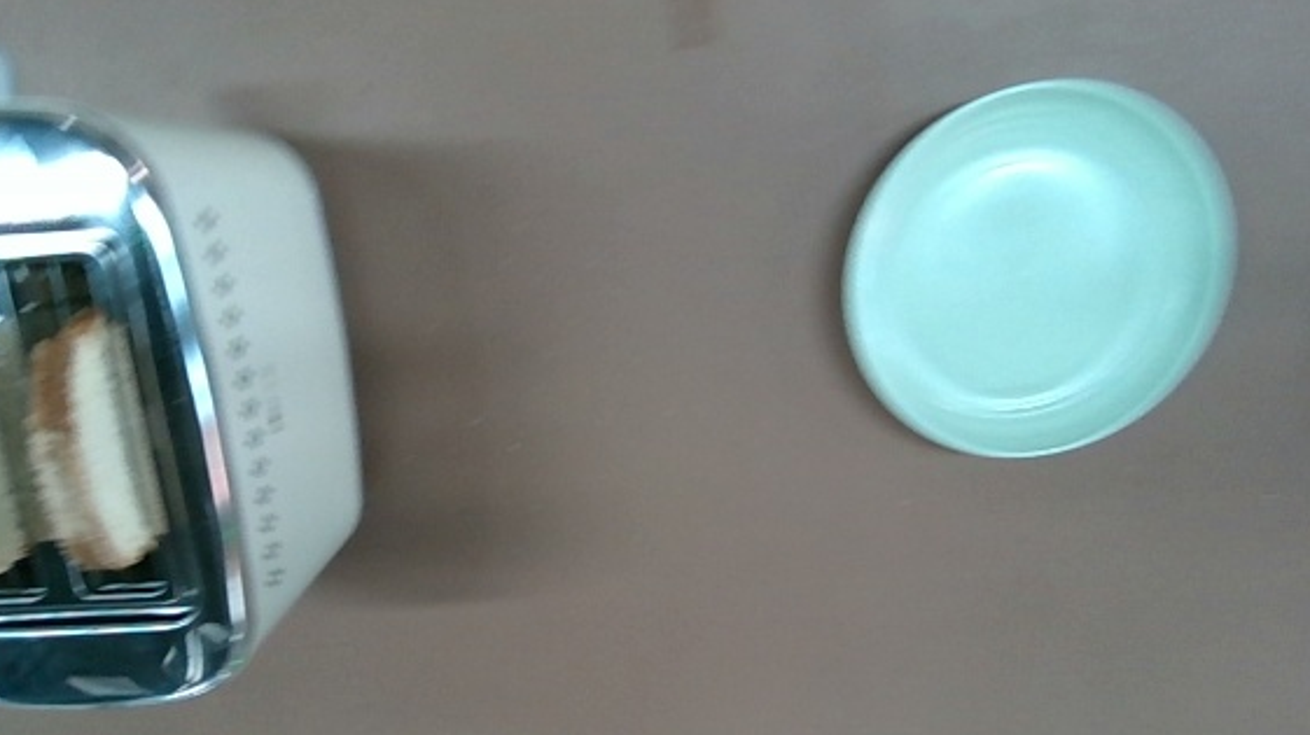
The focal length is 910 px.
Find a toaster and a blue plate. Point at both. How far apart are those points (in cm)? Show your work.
Toaster: pixel (22, 215), depth: about 32.9 cm
Blue plate: pixel (1037, 274), depth: about 49.8 cm
Offset in the image plane: about 45.2 cm
Depth offset = 49.8 - 32.9 = 16.9 cm
Total distance = sqrt(offset in the image plane^2 + depth offset^2) = sqrt(45.2^2 + 16.9^2) = 48.3 cm
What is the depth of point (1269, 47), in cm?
46.7
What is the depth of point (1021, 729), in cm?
58.4
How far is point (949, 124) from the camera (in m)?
0.47
